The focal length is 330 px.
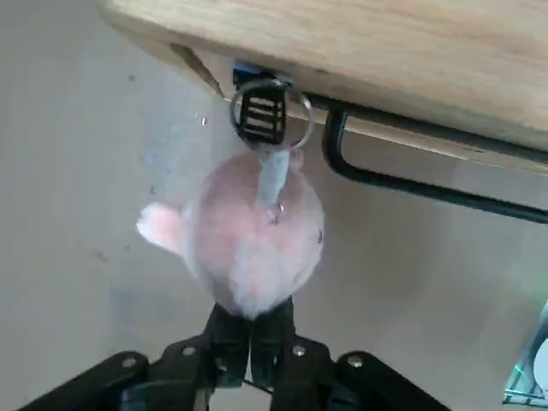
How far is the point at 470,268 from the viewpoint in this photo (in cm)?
47.7

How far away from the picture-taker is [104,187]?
39.4cm

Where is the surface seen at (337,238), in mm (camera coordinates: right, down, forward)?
(82, 39, 443)

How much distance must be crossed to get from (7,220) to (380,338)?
520mm

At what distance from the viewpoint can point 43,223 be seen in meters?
0.40

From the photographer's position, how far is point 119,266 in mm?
422

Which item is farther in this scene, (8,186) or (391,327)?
(391,327)

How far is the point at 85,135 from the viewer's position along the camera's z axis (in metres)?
0.38

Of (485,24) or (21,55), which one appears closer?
(485,24)

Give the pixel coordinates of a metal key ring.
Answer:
(270, 110)

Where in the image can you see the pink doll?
[253, 240]

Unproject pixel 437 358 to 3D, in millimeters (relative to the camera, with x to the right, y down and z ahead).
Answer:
(253, 234, 514)

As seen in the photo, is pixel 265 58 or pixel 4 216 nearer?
pixel 265 58

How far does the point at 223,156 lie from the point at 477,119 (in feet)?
1.08

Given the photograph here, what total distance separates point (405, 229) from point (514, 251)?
0.17m

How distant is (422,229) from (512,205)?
0.30m

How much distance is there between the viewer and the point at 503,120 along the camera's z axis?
85 millimetres

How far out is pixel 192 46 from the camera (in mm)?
82

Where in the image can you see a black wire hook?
(410, 184)

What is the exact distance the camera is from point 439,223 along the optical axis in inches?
17.81
